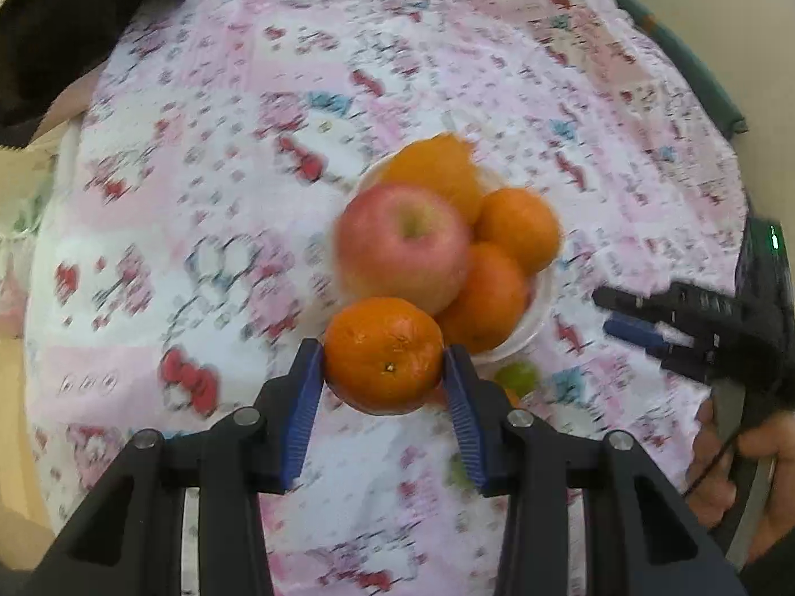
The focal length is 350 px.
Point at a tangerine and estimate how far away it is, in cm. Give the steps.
Location: (382, 354)
Edges: (323, 356), (442, 356)
Apparent span = 442 - 323 = 119 px
Physical span ≈ 4.0 cm
Distance = focal length * physical span / apparent span = 350 * 4.0 / 119 = 11.8 cm
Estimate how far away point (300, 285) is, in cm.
25.0
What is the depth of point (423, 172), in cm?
24.1
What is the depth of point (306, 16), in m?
0.392
